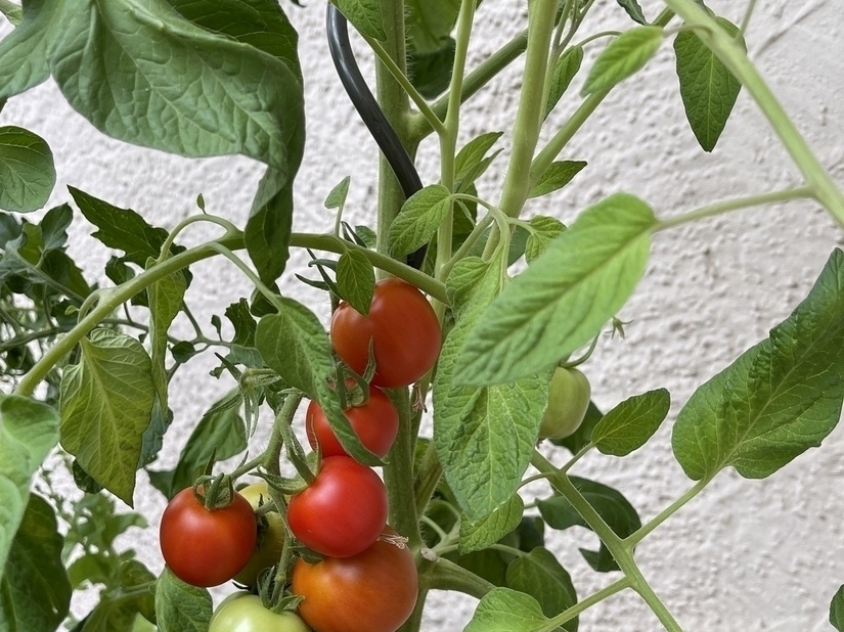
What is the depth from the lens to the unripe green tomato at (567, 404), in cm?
34.2
